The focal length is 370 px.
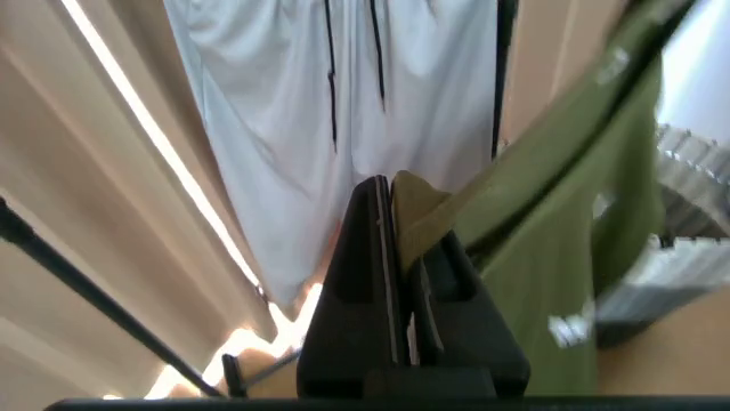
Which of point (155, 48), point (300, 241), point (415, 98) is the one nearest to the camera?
point (415, 98)

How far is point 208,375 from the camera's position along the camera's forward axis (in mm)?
1047

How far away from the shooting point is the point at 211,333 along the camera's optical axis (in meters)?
1.018

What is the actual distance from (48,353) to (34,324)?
10.4 centimetres

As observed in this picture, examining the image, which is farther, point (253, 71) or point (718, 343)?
point (718, 343)

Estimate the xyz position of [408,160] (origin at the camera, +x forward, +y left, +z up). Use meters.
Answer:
(0.512, -0.070, 0.061)

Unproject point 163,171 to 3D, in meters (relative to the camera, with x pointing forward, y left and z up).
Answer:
(0.644, 0.337, 0.057)

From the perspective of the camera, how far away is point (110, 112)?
555 mm

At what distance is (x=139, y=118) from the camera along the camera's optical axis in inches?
22.64

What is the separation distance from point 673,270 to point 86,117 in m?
1.007

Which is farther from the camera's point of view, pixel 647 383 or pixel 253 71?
pixel 647 383

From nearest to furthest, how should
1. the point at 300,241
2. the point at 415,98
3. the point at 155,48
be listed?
the point at 415,98 → the point at 155,48 → the point at 300,241

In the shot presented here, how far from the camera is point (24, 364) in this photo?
2.656ft

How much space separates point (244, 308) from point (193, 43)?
668 millimetres

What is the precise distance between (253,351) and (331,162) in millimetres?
751

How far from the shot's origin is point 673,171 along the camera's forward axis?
2.744ft

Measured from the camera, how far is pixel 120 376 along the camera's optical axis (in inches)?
36.24

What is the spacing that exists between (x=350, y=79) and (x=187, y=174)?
0.378 meters

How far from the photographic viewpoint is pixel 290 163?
61.0cm

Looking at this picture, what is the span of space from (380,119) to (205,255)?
20.83 inches

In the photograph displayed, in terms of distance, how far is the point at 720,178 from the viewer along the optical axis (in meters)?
0.756

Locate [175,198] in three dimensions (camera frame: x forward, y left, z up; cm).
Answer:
(68.5, 33.7, 1.2)

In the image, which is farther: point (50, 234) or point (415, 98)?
point (50, 234)
